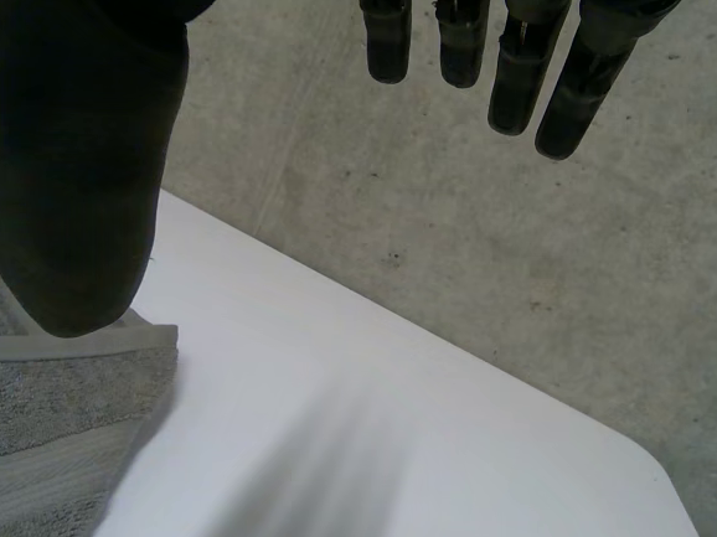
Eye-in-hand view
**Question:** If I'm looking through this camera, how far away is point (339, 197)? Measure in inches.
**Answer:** 27.6 in

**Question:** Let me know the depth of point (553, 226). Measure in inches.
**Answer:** 24.9 in

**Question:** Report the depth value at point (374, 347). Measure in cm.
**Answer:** 60.9 cm

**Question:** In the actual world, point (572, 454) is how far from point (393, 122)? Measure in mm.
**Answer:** 472 mm

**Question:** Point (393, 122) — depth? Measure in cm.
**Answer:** 65.5 cm

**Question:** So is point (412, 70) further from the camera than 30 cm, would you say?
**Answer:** yes

